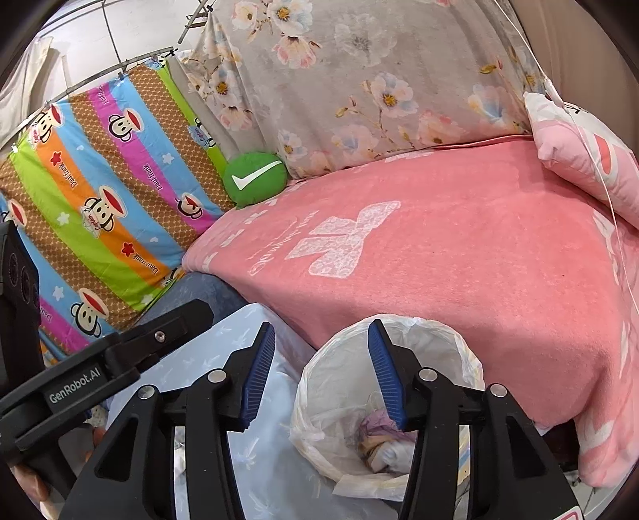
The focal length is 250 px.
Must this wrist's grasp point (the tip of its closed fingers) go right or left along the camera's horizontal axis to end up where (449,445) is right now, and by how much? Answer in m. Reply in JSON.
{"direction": "right", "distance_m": 0.033}

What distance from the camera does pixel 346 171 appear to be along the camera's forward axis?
0.983 m

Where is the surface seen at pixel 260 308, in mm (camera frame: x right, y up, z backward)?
(-143, -93, -569)

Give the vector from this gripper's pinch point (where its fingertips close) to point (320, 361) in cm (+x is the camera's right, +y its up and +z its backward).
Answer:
(-0.2, -10.1, -22.2)

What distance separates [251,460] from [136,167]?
1.192m

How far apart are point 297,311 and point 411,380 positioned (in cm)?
47.3

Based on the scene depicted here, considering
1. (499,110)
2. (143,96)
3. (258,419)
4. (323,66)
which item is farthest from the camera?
(143,96)

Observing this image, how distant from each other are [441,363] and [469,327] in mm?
94

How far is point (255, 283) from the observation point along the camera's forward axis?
604 millimetres

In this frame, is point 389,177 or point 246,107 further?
point 246,107

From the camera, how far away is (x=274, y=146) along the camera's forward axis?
1173mm

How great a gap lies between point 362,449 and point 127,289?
1.107 metres

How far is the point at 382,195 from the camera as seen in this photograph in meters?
0.630

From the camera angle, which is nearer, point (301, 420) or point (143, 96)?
point (301, 420)

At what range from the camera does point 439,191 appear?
51.2 cm

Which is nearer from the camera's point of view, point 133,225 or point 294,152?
point 133,225

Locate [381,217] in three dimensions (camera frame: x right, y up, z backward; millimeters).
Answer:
(136, 116, -542)

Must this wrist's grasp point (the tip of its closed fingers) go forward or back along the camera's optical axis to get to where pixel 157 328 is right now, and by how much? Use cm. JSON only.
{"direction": "back", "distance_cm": 3.4}

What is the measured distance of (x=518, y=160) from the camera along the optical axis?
0.441 m

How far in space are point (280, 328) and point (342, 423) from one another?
247 mm

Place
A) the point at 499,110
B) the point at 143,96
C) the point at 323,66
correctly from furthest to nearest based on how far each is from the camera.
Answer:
the point at 143,96 > the point at 323,66 > the point at 499,110

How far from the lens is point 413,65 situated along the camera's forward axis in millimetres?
533

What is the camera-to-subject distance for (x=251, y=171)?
1201 millimetres

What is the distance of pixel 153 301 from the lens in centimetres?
98.7

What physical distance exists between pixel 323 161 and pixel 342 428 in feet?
3.514

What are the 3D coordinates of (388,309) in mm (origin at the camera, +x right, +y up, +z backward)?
(99, -59, -353)

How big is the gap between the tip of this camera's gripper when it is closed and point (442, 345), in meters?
0.248
